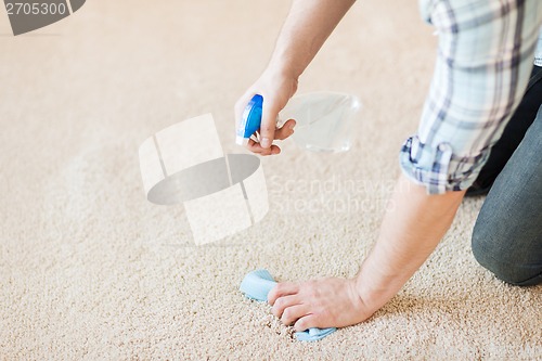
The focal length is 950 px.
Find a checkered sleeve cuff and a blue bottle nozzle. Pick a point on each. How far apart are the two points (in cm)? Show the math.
Checkered sleeve cuff: at (439, 166), depth ≈ 138.7 cm
Blue bottle nozzle: at (249, 120), depth ≈ 159.1 cm
Offset across the image ≈ 29.2 cm
Depth offset = 159.1 - 138.7 = 20.4 cm
Straight-line distance = sqrt(offset across the image^2 + depth offset^2) = sqrt(29.2^2 + 20.4^2) = 35.6 cm
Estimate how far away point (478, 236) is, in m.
1.783
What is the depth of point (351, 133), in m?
2.139
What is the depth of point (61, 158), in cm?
211.7
